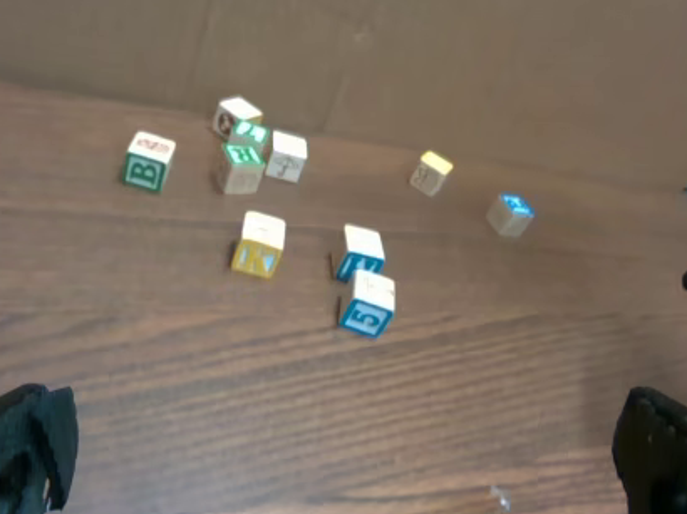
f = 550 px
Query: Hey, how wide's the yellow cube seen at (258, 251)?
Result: 29 millimetres
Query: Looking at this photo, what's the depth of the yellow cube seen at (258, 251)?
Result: 372 millimetres
